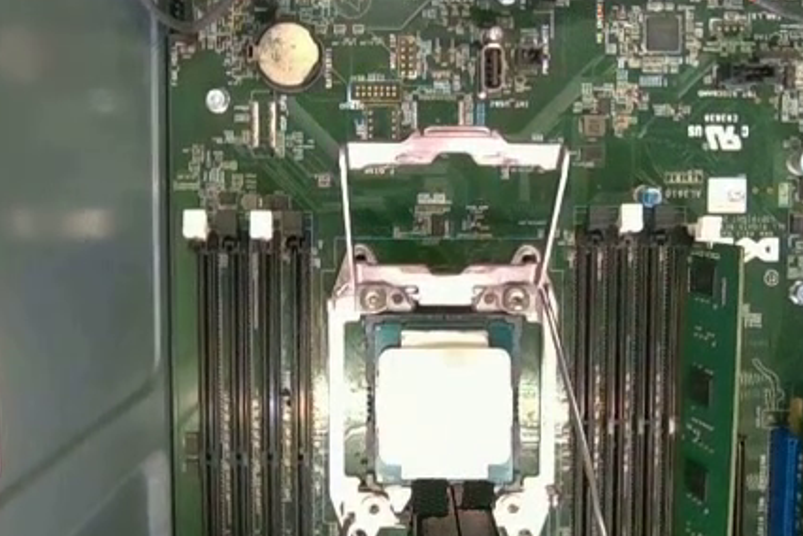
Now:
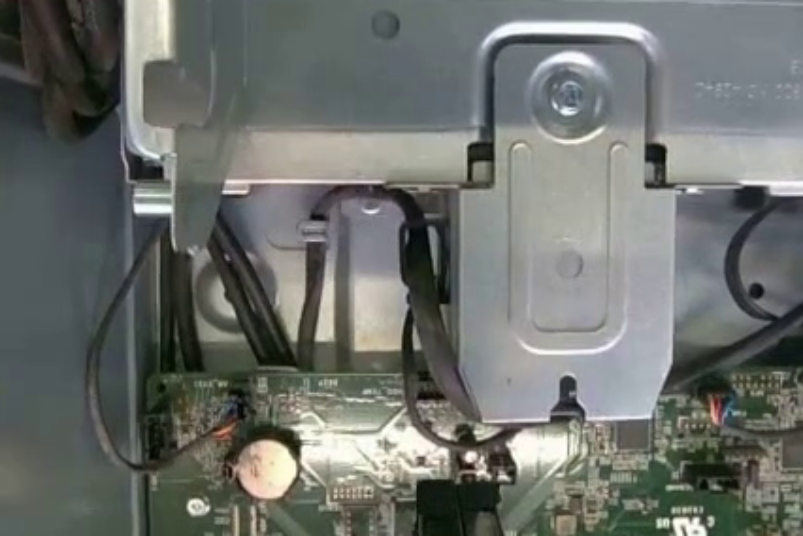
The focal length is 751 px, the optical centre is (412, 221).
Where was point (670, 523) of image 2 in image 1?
[702, 132]
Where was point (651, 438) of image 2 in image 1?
[682, 40]
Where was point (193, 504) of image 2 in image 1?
[213, 98]
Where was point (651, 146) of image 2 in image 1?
out of view
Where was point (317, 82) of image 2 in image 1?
out of view
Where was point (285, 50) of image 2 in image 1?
out of view
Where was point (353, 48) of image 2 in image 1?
out of view
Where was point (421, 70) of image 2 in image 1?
out of view
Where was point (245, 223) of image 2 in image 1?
out of view
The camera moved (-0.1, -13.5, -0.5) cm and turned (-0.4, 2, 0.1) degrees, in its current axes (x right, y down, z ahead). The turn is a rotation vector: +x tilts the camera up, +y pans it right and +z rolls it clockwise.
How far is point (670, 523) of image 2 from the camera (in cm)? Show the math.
In image 1: (702, 132)
Lens distortion: small
Without the rotation = (702, 132) rotated by (0.4, -2, -0.1) degrees = (672, 127)
Disparity in y = 127 − 523 = -396 px
Pixels from centre = 127 − 221 = -94 px
Depth = (focal length × move down − pixels from centre × move ahead) / disparity = (751 × (-13.5) − (-94) × (-0.5)) / (-396) = (-10138.5 − 47) / (-396) = -10185.5 / (-396) = 25.7 cm
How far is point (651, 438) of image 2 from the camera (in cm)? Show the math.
In image 1: (682, 40)
Lens distortion: small
Without the rotation = (682, 40) rotated by (0.4, -2, -0.1) degrees = (653, 36)
Disparity in y = 36 − 438 = -402 px
Pixels from centre = 36 − 221 = -185 px
Depth = (focal length × move down − pixels from centre × move ahead) / disparity = (751 × (-13.5) − (-185) × (-0.5)) / (-402) = (-10138.5 − 92.5) / (-402) = -10231 / (-402) = 25.5 cm
